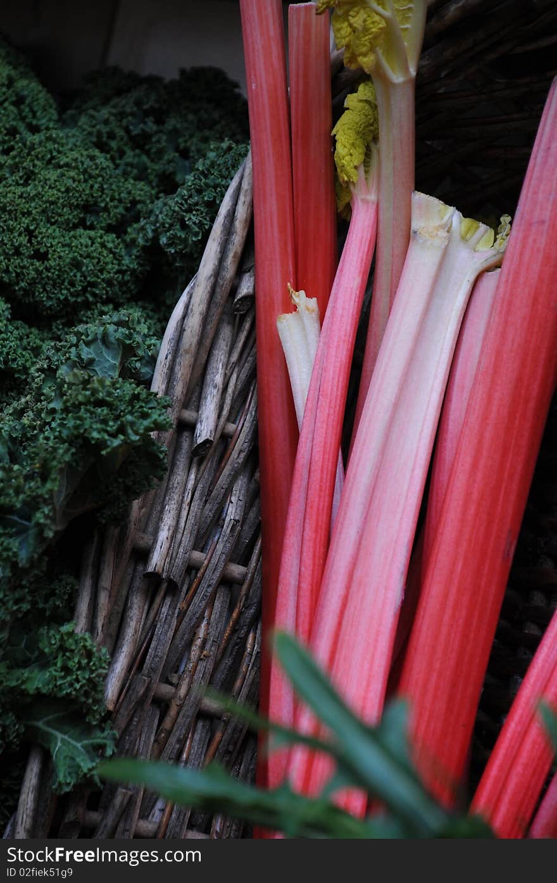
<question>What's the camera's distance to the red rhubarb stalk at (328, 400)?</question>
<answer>709 mm.</answer>
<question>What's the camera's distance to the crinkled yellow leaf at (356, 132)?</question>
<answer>739 mm.</answer>
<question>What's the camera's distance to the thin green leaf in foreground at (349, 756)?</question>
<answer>452 mm.</answer>
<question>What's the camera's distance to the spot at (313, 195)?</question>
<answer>765 mm.</answer>
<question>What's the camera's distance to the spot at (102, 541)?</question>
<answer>702 mm.</answer>
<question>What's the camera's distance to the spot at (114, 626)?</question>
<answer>702 mm.</answer>
